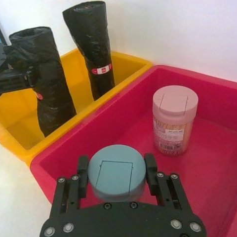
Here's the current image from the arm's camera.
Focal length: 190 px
The grey jar near (x=117, y=174) sits 150 millimetres from the camera.
The image puts pixel (x=81, y=31) at a depth of 255 millimetres.
From the viewpoint of this photo, pixel (x=59, y=227) is 92 millimetres away.
Of pixel (x=36, y=7) and pixel (x=100, y=35), the camera is farther from pixel (x=36, y=7).
The camera sees pixel (x=161, y=72) at a depth of 299 millimetres.
Out of pixel (x=224, y=218) and pixel (x=201, y=150), closest to the camera is pixel (x=224, y=218).
The real-world distance between the grey jar near (x=117, y=174) and pixel (x=224, y=218) is approximately 134 millimetres.
